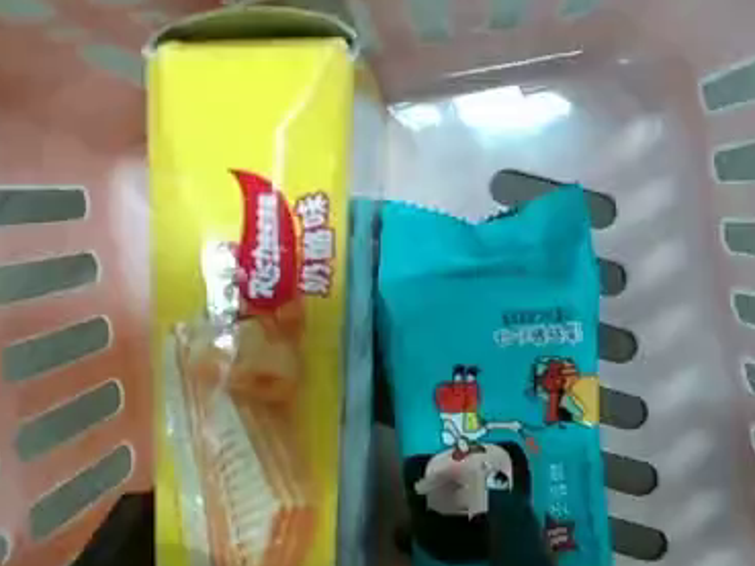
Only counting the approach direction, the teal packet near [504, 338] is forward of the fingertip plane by 29mm.
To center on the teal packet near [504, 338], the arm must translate right.
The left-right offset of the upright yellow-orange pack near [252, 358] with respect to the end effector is 10mm to the left.
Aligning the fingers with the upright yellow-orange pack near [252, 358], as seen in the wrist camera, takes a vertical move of 40mm up.
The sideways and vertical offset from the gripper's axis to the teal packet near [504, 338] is 38mm to the right and 28mm up.
